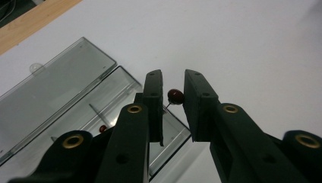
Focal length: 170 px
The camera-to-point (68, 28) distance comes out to 12 in.
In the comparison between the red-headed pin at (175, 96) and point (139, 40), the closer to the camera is the red-headed pin at (175, 96).
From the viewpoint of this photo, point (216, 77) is 10 in away.
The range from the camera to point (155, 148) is 8 in.
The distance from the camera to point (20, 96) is 10 in.
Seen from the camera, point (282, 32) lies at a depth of 11 in.
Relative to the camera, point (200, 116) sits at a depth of 3 in.
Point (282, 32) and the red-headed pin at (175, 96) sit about 11 in from each other.
